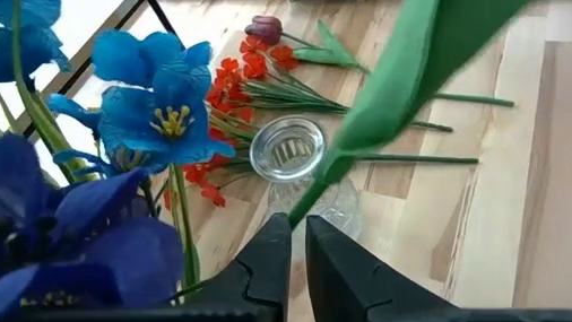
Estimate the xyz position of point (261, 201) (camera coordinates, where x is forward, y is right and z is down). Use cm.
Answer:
(36.6, -2.5, 4.1)

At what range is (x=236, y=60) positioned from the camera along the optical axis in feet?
1.576

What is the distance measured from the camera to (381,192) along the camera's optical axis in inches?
13.35

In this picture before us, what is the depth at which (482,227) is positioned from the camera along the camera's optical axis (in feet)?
0.983

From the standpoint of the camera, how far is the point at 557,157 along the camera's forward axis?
317mm

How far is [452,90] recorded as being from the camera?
384mm

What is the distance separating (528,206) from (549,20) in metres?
0.228

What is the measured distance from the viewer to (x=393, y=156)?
355 mm

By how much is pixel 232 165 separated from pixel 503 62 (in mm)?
301

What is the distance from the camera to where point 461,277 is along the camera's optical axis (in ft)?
0.927

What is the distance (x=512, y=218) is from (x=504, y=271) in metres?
0.046

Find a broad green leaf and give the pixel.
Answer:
[414,66]

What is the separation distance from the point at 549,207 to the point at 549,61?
0.164 meters

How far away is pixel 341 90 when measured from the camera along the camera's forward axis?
42.3cm

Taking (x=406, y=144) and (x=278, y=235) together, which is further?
(x=406, y=144)

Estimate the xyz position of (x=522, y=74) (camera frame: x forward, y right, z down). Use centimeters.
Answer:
(37.4, 23.4, -8.6)

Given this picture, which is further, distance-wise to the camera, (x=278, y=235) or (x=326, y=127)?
(x=326, y=127)

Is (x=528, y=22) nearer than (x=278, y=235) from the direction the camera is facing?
No

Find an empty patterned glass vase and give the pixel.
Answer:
[288, 149]
